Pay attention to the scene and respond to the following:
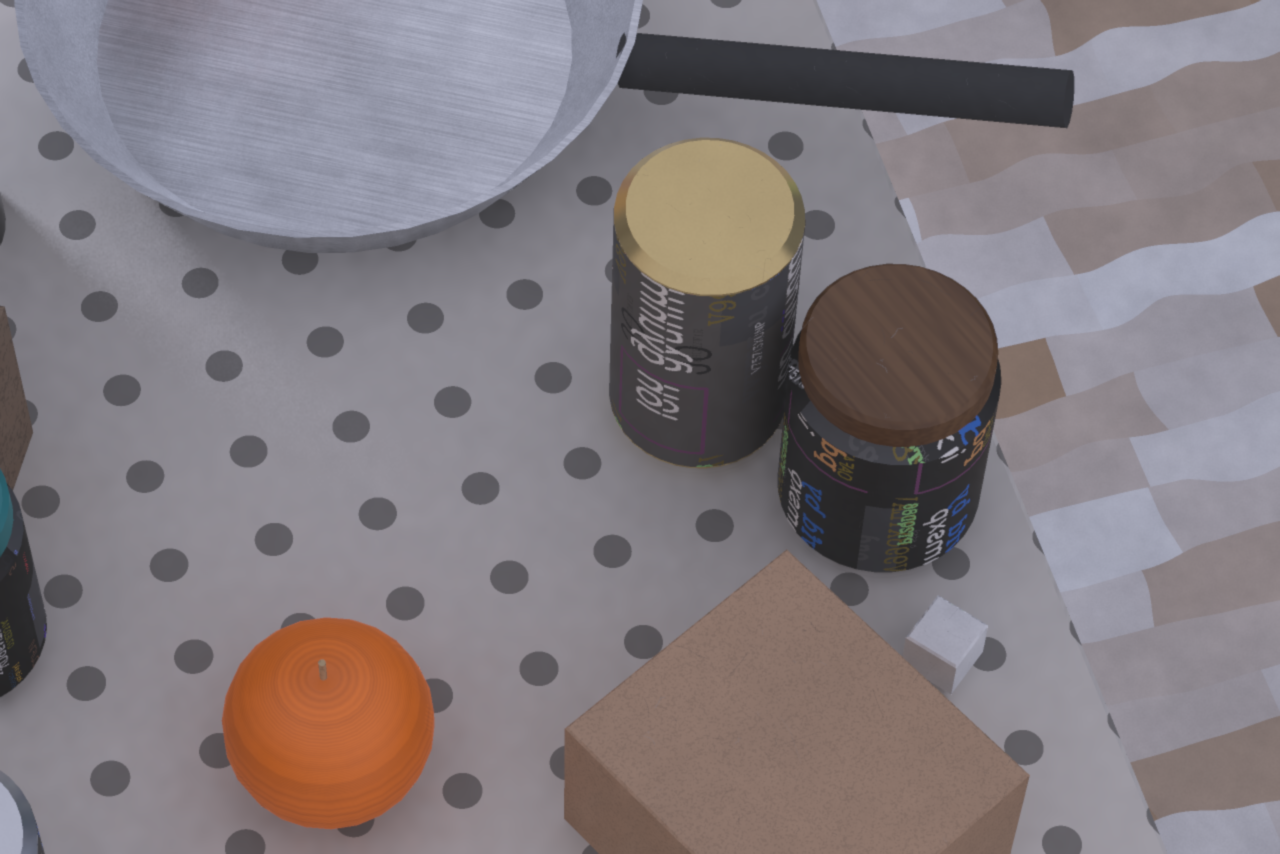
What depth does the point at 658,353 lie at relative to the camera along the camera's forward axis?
1.29m

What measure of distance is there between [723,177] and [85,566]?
27.1 cm

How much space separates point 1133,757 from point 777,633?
3.149ft

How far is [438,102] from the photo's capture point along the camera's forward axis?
4.704ft

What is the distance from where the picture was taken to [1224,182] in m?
2.38

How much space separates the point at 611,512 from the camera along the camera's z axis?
1.34m

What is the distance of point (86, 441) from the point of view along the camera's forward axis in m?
1.35

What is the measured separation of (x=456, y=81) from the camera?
56.67 inches

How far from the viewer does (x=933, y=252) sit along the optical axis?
2.35 m

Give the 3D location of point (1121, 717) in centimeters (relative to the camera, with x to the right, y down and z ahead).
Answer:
(28.3, 17.1, 217.3)

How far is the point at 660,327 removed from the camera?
1277mm

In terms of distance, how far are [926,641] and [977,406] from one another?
0.296 ft

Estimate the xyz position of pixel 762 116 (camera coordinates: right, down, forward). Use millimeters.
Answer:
(48, -121, 1439)

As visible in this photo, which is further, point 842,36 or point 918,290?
point 842,36

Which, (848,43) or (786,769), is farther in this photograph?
(848,43)

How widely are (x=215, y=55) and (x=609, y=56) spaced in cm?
15.8

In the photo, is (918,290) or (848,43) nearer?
(918,290)

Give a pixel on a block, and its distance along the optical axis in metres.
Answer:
(945, 644), 1.293 metres
